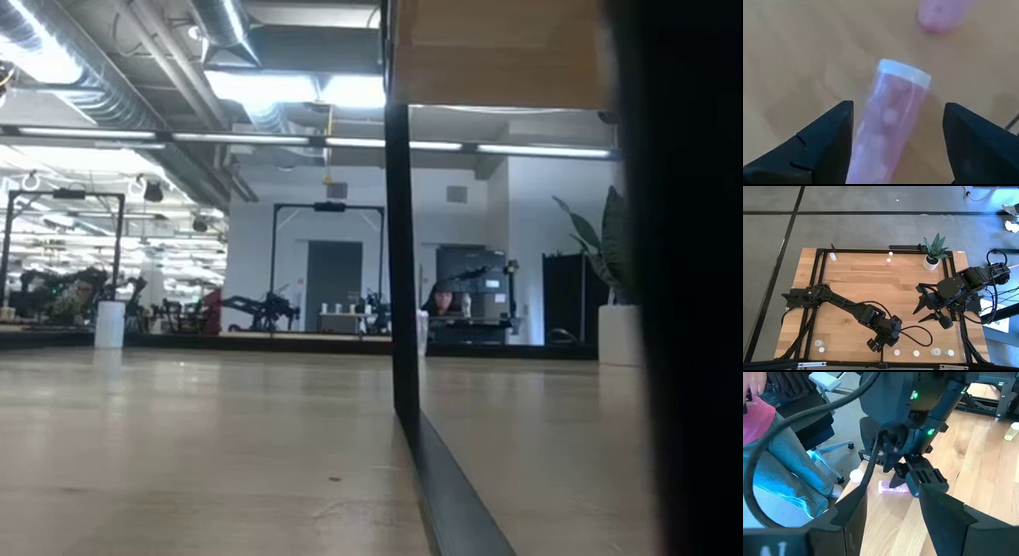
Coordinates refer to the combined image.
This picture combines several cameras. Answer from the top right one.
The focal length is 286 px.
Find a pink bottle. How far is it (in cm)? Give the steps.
Location: (888, 125)
Edges: (860, 123), (908, 139)
Span in pixels = sqrt((908 - 860)**2 + (139 - 123)**2) = 51 px
Actual span ~ 2.6 cm
Distance from the camera = focal length * actual span / span in pixels = 286 * 2.6 / 51 = 14.6 cm
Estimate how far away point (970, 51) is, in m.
0.155
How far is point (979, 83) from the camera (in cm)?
15.1
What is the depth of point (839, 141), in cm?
7.9
